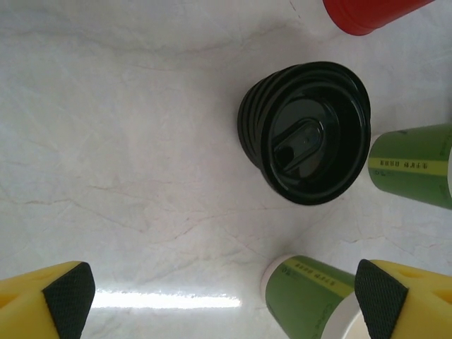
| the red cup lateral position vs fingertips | 129 mm right |
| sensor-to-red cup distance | 262 mm |
